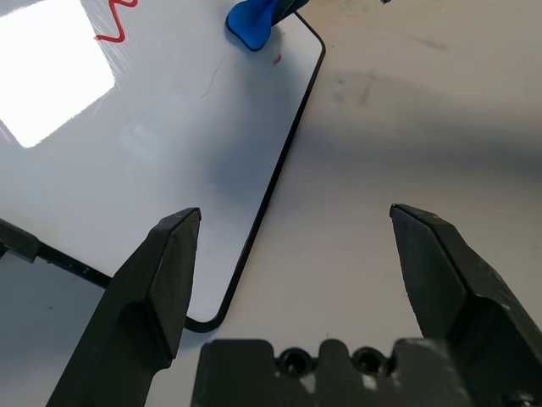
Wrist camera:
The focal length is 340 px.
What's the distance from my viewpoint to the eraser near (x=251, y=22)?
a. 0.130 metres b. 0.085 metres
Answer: a
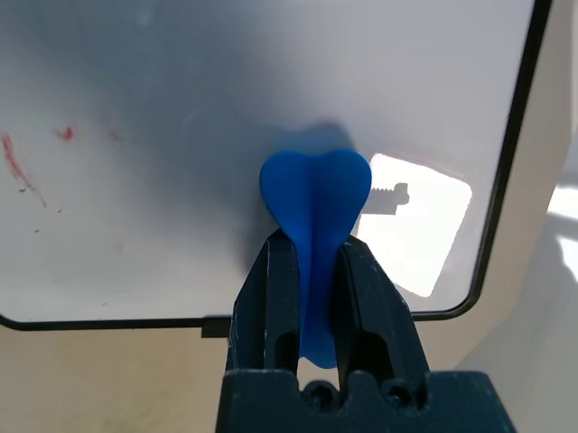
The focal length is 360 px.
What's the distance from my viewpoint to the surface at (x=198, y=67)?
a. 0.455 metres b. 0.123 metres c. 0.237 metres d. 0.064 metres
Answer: b
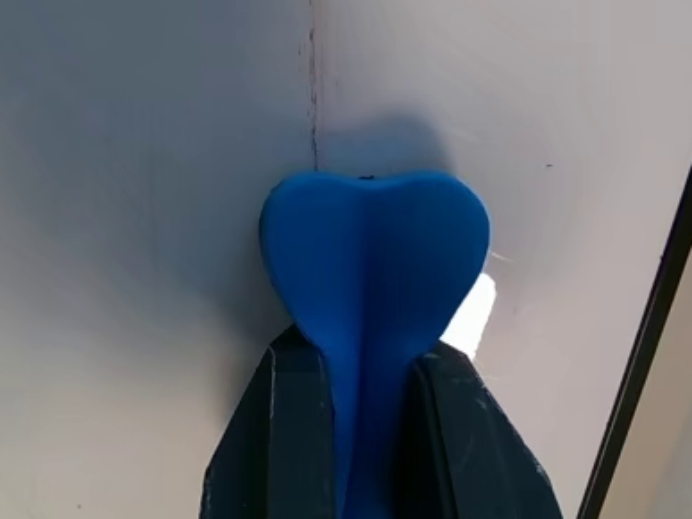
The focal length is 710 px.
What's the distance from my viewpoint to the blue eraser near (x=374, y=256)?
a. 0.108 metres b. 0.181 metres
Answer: a
